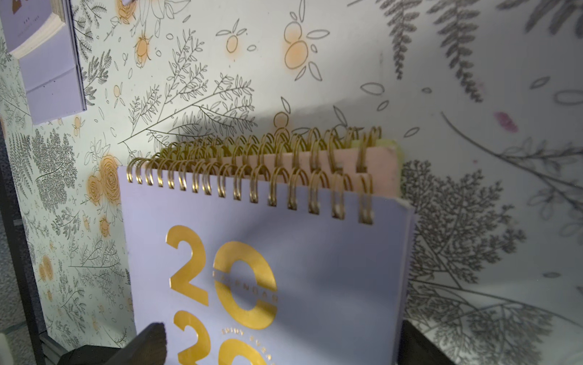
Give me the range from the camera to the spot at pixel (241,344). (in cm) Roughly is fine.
~10 cm
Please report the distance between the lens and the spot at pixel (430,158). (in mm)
~102 mm
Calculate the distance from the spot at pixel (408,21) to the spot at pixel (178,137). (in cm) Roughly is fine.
~15 cm
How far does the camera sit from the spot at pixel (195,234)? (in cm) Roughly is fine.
~11 cm
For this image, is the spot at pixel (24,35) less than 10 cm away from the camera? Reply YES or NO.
NO
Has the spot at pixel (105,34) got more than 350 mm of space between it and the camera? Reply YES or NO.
NO
